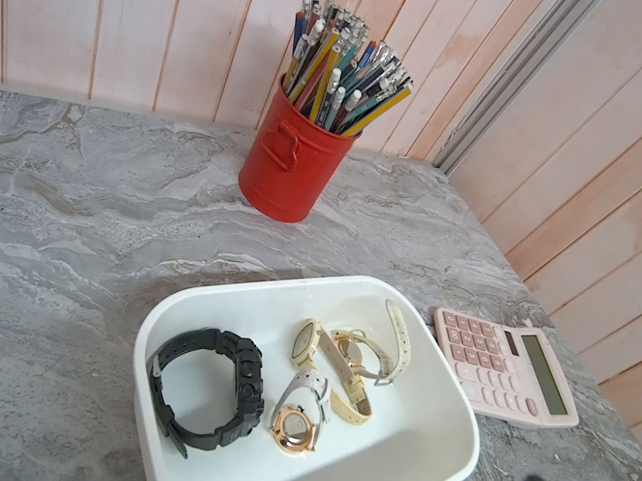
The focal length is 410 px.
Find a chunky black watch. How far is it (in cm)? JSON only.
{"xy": [234, 346], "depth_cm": 28.9}
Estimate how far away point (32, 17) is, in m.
0.376
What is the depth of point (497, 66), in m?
0.682
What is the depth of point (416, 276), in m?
0.514
